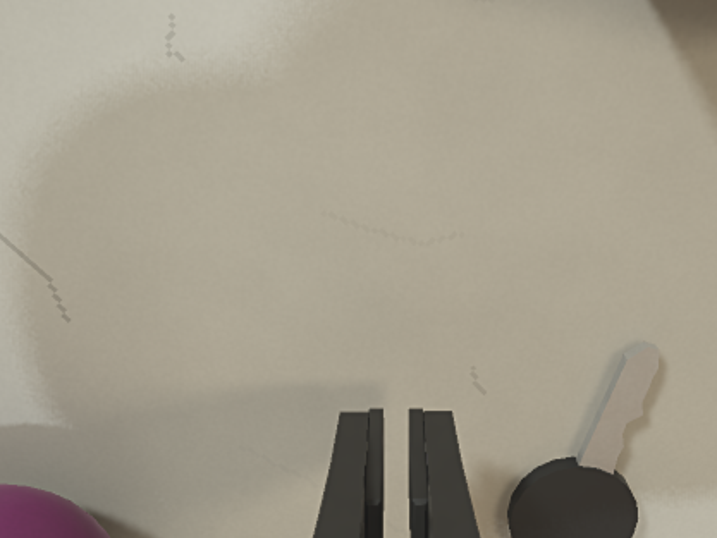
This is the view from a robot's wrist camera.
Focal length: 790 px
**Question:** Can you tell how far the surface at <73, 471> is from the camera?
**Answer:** Roughly 13.5 centimetres.

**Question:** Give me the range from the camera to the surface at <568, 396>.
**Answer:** 12.8 centimetres.

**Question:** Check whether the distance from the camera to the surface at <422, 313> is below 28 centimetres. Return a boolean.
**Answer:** true

